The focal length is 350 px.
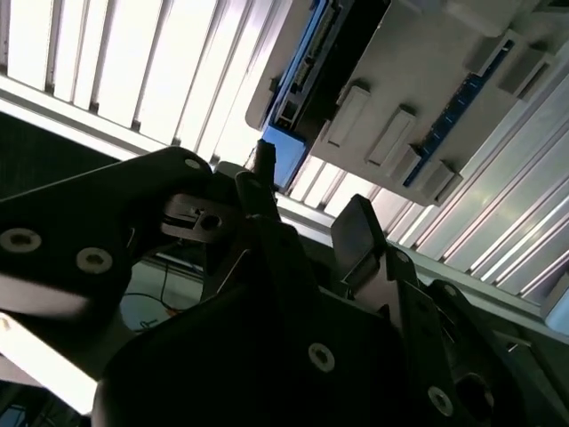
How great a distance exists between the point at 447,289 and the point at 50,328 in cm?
11.3

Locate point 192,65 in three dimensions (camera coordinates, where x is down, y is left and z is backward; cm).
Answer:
(-12.4, 7.8, -30.0)

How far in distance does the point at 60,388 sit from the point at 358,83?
11.28 inches

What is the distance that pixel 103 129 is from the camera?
0.34 m

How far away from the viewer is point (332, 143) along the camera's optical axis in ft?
1.03

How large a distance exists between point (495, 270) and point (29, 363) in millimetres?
453

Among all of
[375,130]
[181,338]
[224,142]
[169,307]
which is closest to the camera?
[181,338]

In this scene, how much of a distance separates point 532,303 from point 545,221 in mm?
129

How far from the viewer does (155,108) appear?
1.056 feet

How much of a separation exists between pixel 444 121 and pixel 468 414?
0.27 m

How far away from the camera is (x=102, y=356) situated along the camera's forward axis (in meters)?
0.07

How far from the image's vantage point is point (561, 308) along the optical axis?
0.38m

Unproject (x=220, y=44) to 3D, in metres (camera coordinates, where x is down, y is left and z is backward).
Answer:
(-0.138, 0.052, -0.290)

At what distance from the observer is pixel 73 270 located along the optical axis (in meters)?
0.06

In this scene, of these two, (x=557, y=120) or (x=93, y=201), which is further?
(x=557, y=120)

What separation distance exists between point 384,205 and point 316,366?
319mm

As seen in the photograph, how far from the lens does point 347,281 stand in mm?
129

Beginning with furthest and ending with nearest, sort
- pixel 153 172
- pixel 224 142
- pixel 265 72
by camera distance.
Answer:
1. pixel 224 142
2. pixel 265 72
3. pixel 153 172

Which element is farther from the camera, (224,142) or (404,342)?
(224,142)

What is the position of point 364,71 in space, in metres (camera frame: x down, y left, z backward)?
(-0.114, -0.067, -0.289)

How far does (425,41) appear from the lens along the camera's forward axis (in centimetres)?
27.7

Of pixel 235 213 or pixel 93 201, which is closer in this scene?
pixel 93 201

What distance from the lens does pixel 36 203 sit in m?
0.07
